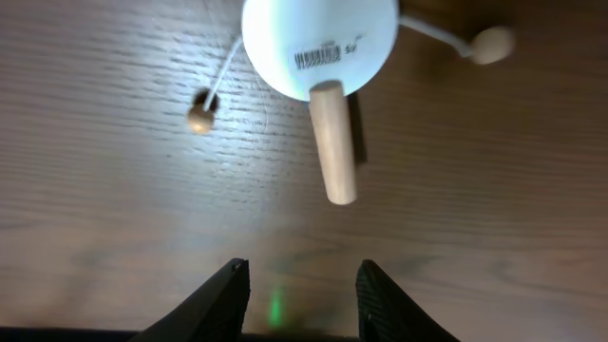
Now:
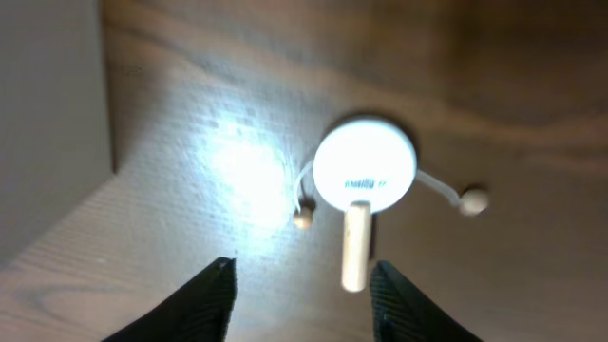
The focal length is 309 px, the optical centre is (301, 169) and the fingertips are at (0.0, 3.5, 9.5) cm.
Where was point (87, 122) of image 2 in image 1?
out of view
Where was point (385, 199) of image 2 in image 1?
[361, 72]
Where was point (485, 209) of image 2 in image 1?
[509, 54]
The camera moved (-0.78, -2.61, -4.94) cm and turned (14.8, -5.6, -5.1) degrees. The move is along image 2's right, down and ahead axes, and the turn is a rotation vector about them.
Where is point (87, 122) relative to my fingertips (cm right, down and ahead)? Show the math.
In image 1: out of view, so can't triangulate
Estimated depth ≈ 15.1 cm
Right of the camera = (x − centre x) × depth / focal length = (87 − 301) × 15.1 / 309 = -10.5 cm
Down from the camera = (y − centre y) × depth / focal length = (122 − 169) × 15.1 / 309 = -2.3 cm
Offset = (right, down, depth) − fingertips = (-10.5, -2.3, 15.1) − (0.0, 3.5, 9.5) = (-10.5, -5.8, 5.6) cm
If I closed now, would that point be between the fingertips? no
